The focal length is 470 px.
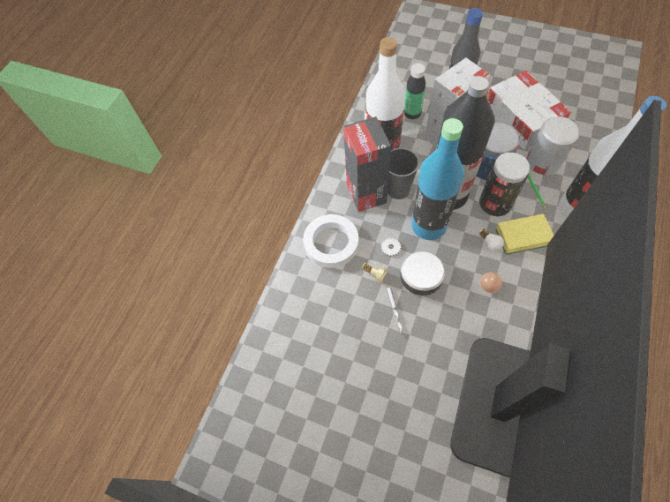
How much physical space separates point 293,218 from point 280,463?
3.738 ft

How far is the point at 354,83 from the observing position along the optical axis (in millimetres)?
2135

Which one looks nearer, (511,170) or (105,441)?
(511,170)

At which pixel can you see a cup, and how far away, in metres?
(402, 166), 1.007 metres

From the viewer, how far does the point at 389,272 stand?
3.117ft

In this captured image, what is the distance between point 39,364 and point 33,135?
108.0 cm

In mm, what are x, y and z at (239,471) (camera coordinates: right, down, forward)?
(-162, 375, 797)

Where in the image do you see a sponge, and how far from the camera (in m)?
[524,234], 0.941 m

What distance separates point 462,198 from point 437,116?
18.8cm

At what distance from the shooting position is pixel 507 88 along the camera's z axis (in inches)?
42.34

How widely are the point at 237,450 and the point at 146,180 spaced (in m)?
1.440

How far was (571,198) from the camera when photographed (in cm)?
94.0

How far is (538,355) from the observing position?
61.8 cm

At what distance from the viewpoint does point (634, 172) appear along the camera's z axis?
54.0 centimetres

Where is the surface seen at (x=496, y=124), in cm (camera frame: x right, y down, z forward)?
(33.7, -26.4, 98.2)

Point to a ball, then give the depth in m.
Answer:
(491, 282), 0.887 m

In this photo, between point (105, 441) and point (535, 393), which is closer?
point (535, 393)

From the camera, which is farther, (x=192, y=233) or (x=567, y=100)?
(x=192, y=233)

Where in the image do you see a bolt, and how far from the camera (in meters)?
(375,272), 0.928 meters

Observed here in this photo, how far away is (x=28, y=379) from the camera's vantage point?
1593 mm

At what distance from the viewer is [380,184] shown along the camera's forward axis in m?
0.953
